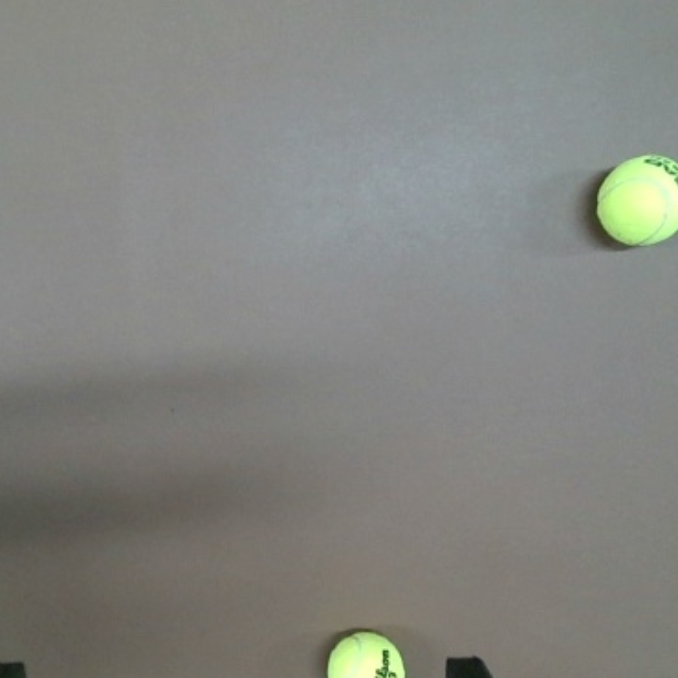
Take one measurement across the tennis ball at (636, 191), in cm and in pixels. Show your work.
Actual size ≈ 6.4 cm
Edges: (614, 169), (675, 230)
Size in pixels = √((675 − 614)² + (230 − 169)²) = 86 px
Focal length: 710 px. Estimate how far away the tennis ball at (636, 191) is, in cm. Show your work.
Distance from the camera = focal length × actual size / size in pixels = 710 × 6.4 / 86 = 52.8 cm
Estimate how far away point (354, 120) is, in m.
0.57
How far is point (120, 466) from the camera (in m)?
0.63
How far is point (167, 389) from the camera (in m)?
0.62
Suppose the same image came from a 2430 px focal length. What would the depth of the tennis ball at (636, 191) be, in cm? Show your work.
Distance from the camera = focal length × actual size / size in pixels = 2430 × 6.4 / 86 = 180.8 cm
